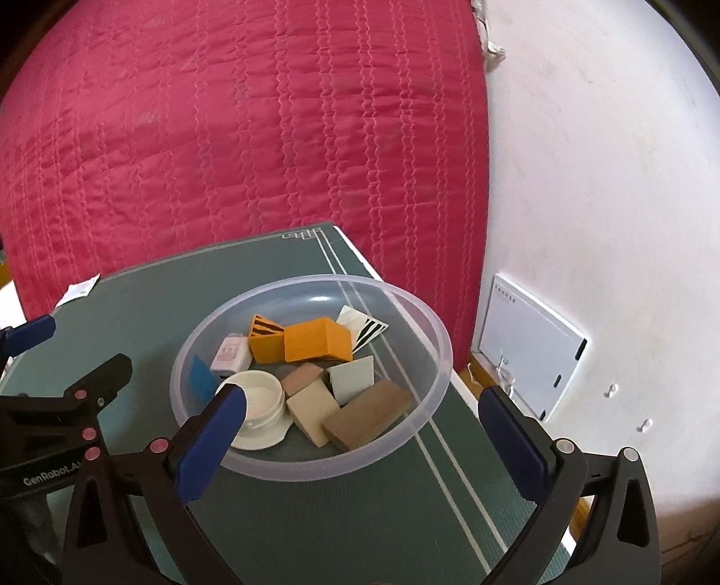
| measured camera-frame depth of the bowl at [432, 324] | 22 centimetres |
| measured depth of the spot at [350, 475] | 15 centimetres |
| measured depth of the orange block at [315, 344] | 21 centimetres |
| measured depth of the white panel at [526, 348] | 74 centimetres |
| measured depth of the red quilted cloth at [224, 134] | 49 centimetres |
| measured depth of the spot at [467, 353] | 106 centimetres |
